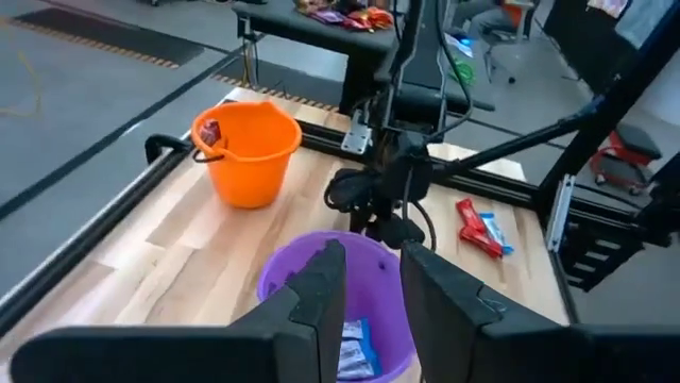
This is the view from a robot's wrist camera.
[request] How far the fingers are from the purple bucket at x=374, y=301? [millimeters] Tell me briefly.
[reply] The distance separating the purple bucket at x=374, y=301 from the fingertips is 359 mm.
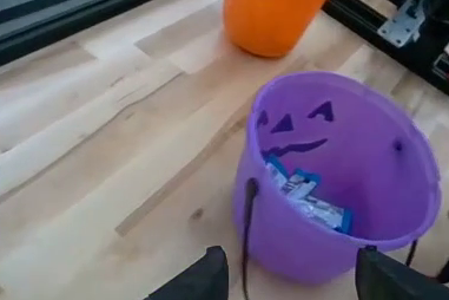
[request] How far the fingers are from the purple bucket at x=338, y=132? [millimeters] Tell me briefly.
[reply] The distance separating the purple bucket at x=338, y=132 from the fingertips is 318 mm.
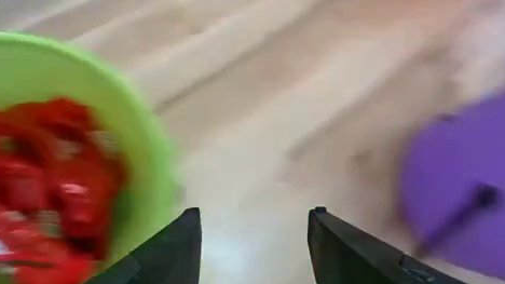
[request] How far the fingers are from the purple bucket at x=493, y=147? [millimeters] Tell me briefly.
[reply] The distance separating the purple bucket at x=493, y=147 from the fingertips is 214 mm.
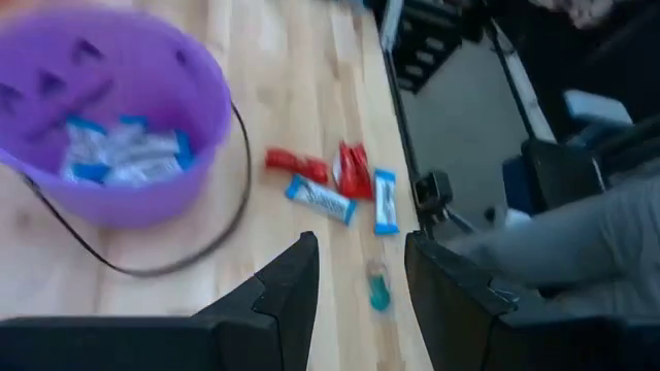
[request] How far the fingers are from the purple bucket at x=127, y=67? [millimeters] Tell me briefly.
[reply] The distance separating the purple bucket at x=127, y=67 from the fingertips is 340 mm.
